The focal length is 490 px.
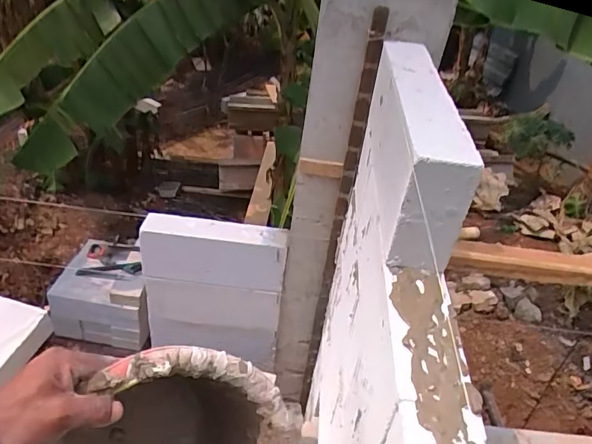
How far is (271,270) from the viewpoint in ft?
5.664

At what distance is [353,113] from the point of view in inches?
52.90

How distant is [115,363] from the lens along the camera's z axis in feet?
1.482

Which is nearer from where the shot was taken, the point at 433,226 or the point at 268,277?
the point at 433,226

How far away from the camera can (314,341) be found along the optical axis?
189.9 cm

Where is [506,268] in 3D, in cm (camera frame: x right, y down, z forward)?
(70.4, 15.6, 162.8)

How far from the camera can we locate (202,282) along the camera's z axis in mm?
1819

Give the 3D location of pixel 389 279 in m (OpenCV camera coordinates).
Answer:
(0.155, 0.096, 0.804)

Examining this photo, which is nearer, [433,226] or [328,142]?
[433,226]

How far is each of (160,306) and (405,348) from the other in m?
1.442

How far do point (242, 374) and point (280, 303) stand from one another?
131.8 centimetres

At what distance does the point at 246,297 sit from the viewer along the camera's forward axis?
1.841m

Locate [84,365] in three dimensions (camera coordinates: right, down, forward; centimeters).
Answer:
(-19.1, 12.9, 43.9)

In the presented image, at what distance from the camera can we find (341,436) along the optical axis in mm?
1042

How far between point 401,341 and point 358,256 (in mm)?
481

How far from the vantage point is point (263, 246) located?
168.3 centimetres

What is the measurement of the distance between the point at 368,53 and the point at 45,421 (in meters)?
1.034

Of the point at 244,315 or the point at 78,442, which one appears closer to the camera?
the point at 78,442

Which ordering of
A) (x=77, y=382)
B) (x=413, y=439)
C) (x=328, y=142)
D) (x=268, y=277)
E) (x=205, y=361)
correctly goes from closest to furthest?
(x=77, y=382) → (x=205, y=361) → (x=413, y=439) → (x=328, y=142) → (x=268, y=277)

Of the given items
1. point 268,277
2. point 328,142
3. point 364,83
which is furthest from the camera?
point 268,277

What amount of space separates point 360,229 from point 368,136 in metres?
0.274

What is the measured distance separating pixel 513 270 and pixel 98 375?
149.8cm

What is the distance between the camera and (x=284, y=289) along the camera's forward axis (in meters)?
1.786
